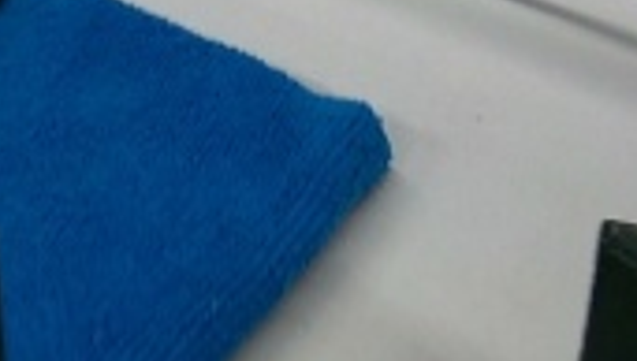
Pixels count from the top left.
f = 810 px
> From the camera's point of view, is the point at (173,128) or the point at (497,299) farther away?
Looks like the point at (173,128).
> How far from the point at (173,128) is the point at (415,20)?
Close to 2.6 in.
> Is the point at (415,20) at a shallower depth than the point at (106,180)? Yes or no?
no
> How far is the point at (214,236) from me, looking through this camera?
6.4 in or so.
